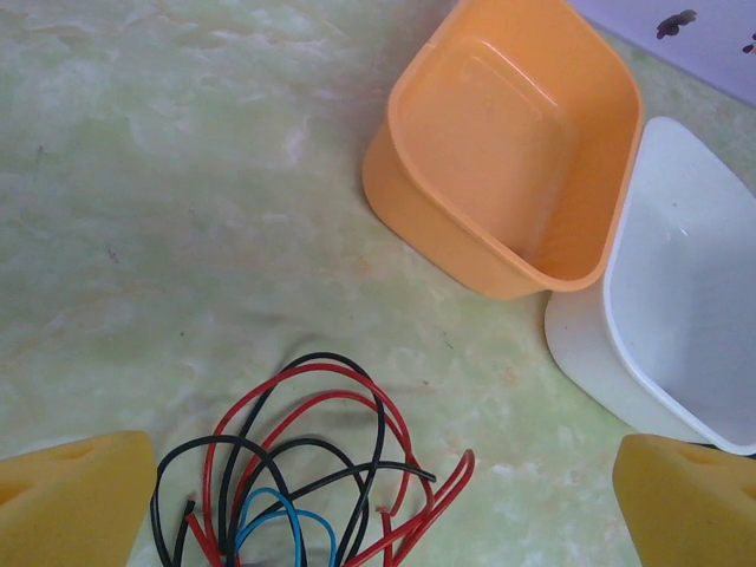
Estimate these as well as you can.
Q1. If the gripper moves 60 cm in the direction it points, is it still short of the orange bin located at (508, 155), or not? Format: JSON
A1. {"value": false}

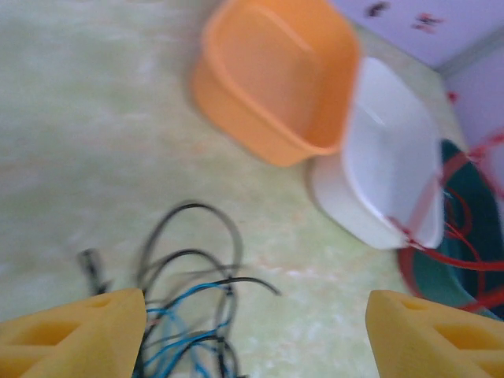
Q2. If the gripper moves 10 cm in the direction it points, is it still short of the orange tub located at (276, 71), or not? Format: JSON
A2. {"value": true}

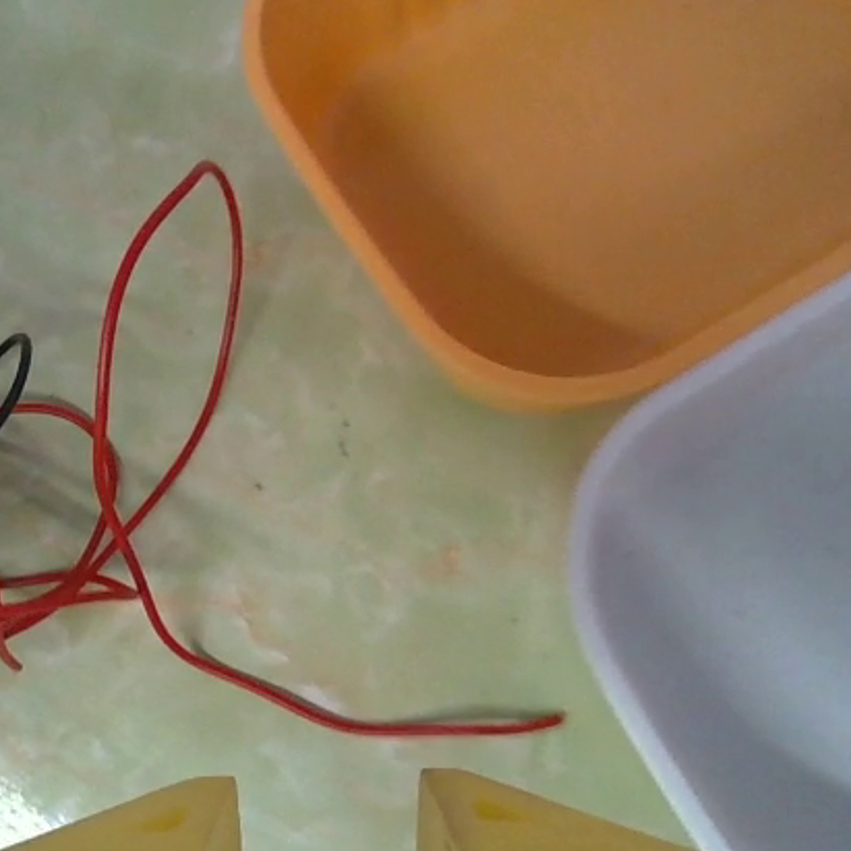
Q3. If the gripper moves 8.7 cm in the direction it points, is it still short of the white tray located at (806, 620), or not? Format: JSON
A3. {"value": true}

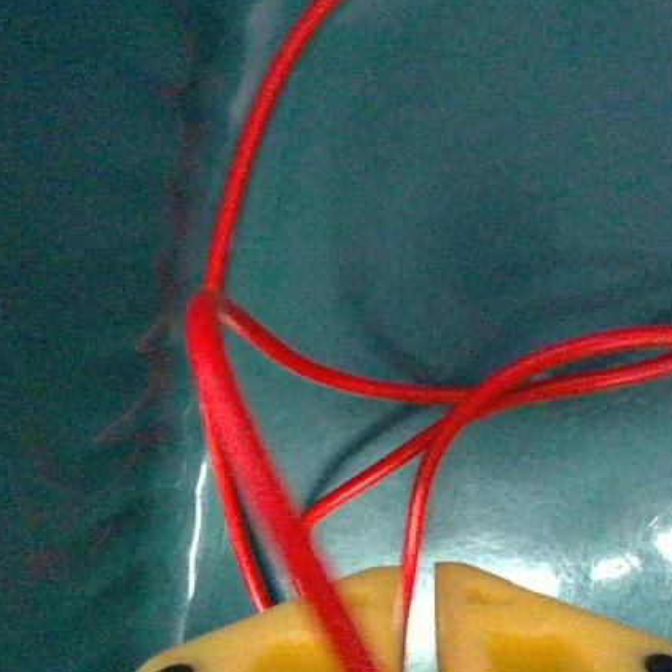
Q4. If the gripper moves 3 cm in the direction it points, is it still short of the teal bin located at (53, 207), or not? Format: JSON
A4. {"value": false}

